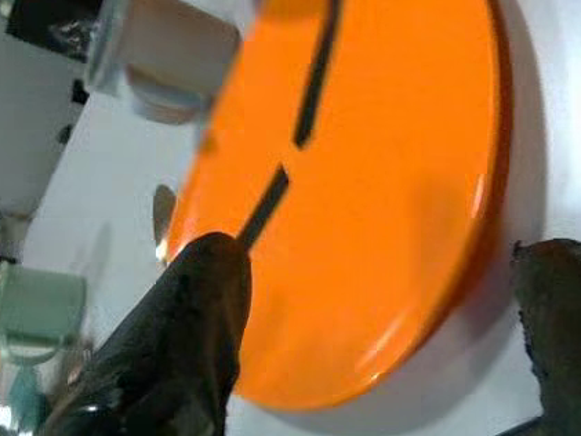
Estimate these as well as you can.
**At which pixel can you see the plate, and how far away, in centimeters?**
x=376, y=129, 21.7cm

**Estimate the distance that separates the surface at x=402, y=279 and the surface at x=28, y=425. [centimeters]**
Roughly 48.9cm.

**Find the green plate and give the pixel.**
The camera can't see the green plate from here.

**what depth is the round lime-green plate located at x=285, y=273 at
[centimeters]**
I can't tell, because I don't see any round lime-green plate.

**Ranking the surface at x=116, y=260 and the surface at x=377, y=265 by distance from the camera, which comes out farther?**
Probably the surface at x=116, y=260.

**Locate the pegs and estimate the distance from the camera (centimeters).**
I can't find the pegs in this picture.

